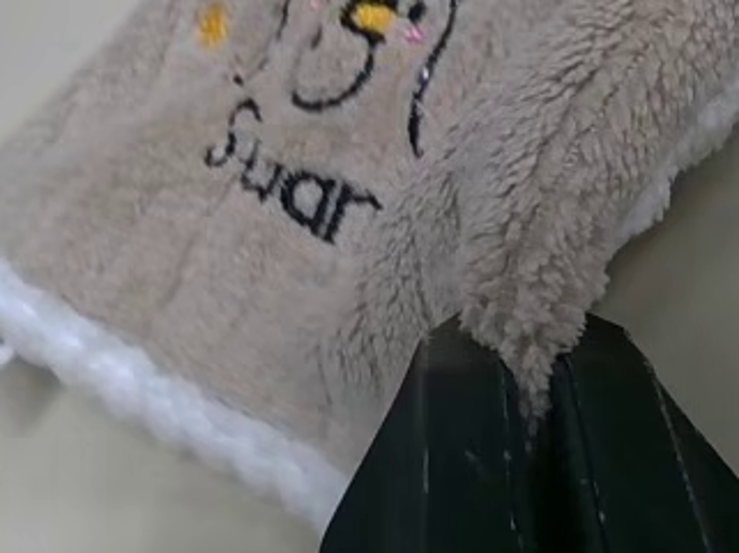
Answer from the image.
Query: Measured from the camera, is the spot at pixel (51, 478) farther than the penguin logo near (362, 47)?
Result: Yes.
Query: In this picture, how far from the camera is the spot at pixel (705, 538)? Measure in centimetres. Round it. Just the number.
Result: 6
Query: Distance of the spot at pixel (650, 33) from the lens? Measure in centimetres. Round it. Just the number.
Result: 9
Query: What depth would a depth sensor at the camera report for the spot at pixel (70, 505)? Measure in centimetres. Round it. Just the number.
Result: 17
